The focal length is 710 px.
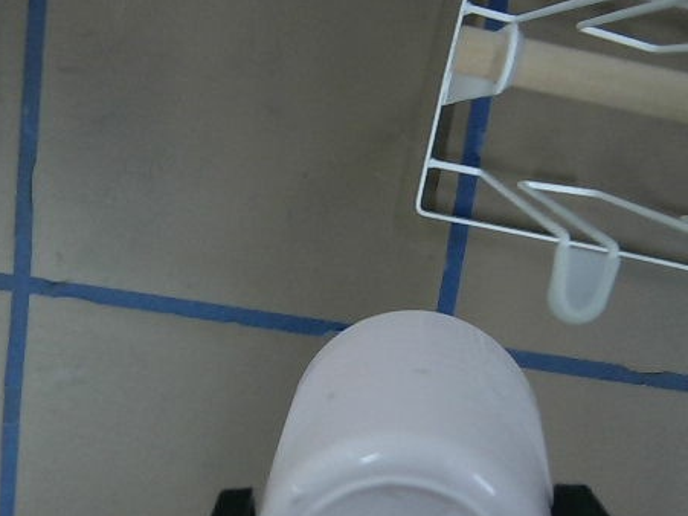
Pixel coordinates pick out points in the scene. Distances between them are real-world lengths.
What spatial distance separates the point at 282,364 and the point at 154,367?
0.074m

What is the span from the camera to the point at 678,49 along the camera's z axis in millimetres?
359

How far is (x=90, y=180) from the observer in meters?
0.389

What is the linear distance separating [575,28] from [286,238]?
0.187 m

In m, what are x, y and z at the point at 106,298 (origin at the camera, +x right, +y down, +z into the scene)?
(-0.134, 0.023, 0.400)

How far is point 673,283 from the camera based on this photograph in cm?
38.1

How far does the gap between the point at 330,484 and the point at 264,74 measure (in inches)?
11.25

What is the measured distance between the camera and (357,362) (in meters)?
0.166

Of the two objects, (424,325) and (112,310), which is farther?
(112,310)

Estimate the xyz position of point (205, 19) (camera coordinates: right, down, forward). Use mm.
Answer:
(-73, -125, 371)

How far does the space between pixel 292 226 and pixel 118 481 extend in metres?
0.186

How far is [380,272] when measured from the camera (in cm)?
38.9

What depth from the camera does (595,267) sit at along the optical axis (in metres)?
0.228

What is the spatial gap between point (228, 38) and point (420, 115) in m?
0.109

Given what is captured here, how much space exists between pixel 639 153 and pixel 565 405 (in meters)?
0.145

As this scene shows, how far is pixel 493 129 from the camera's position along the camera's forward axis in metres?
0.371

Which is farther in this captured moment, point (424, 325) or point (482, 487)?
point (424, 325)

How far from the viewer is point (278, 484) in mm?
136

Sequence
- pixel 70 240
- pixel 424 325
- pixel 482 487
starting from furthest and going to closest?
pixel 70 240, pixel 424 325, pixel 482 487

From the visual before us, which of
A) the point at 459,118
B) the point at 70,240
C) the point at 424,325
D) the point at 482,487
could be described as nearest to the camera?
the point at 482,487

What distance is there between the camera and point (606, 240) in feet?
1.219

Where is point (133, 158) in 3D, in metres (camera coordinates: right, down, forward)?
(-0.115, -0.054, 0.386)

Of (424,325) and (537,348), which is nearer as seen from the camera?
(424,325)
